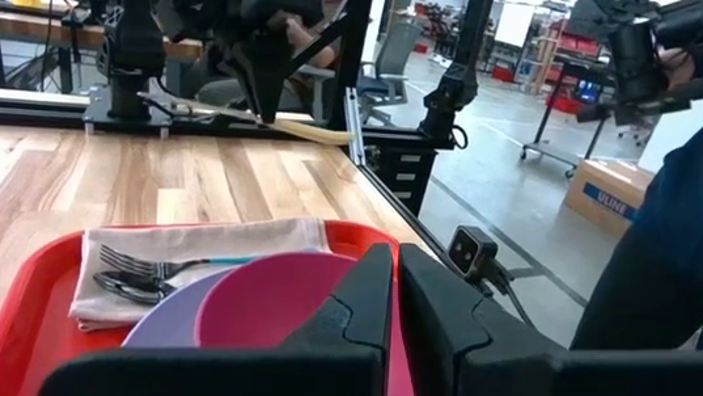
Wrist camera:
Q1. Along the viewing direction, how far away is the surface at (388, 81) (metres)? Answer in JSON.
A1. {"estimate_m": 3.518}

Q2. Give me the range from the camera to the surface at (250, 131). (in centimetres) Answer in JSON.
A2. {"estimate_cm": 78.0}

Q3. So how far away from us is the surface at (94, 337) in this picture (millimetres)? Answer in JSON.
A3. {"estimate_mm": 325}

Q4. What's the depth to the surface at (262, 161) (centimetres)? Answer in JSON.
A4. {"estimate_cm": 69.4}

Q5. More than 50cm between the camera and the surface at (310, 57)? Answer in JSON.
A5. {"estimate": true}

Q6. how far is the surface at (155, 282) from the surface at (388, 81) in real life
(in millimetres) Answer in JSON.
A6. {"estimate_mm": 3339}

